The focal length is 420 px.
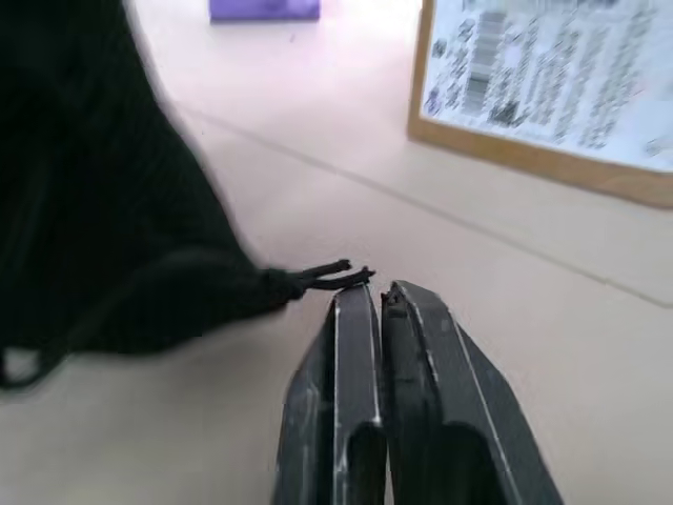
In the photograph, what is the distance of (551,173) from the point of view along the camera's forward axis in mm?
200

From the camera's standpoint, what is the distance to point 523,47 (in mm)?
176

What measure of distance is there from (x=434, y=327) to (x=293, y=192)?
4.85 inches

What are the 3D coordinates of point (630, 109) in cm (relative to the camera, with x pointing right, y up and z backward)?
(12.6, 6.1, -17.1)

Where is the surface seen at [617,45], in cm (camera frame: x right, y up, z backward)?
(11.3, 8.2, -15.9)

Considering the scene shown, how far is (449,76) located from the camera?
0.20 meters

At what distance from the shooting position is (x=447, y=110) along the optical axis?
208mm

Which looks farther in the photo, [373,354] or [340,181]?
[340,181]

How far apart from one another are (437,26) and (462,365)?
17.6 cm

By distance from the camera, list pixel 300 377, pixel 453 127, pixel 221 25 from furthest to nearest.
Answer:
pixel 221 25 > pixel 453 127 > pixel 300 377

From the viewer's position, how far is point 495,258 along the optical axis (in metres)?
0.15

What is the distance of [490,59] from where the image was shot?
0.606 feet

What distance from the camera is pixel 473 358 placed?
6.7cm

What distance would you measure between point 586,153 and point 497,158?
1.54 inches

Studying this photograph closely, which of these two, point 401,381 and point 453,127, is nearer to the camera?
point 401,381

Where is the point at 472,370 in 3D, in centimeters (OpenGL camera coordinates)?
(2.2, -1.9, -6.5)

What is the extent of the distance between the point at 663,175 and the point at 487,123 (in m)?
0.08

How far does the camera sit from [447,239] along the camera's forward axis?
0.531 feet

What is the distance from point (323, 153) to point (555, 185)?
115 millimetres

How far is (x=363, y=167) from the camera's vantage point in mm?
202

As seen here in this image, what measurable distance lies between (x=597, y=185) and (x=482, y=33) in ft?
0.29

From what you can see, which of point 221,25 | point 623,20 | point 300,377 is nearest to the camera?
point 300,377
